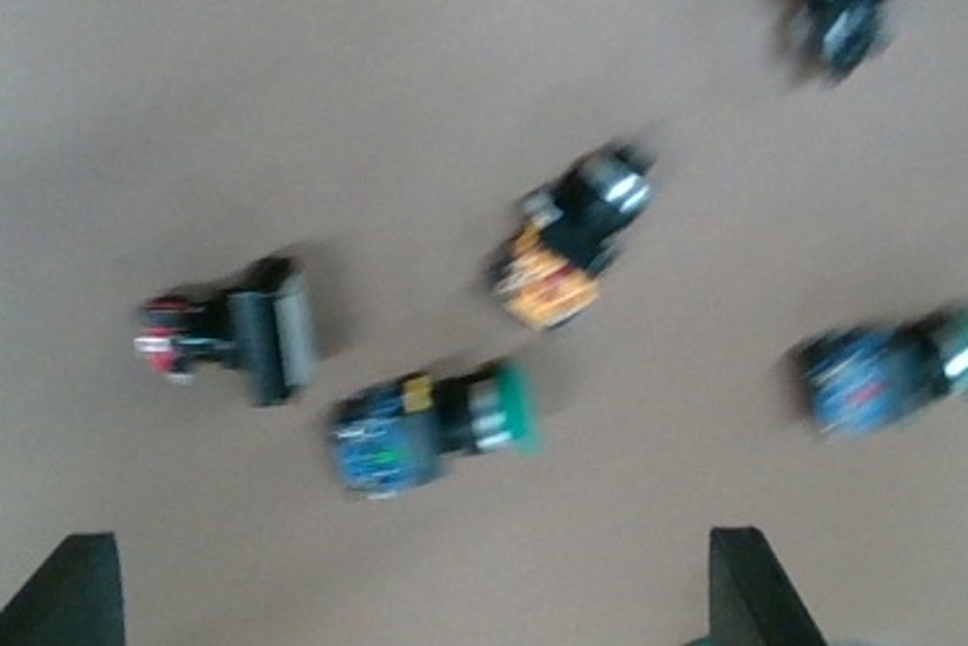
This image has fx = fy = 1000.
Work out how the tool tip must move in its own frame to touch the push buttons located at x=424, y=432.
Left 11 millimetres; down 66 millimetres; forward 226 millimetres
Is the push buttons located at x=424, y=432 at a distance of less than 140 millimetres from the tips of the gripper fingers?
No
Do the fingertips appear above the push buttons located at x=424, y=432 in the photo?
No
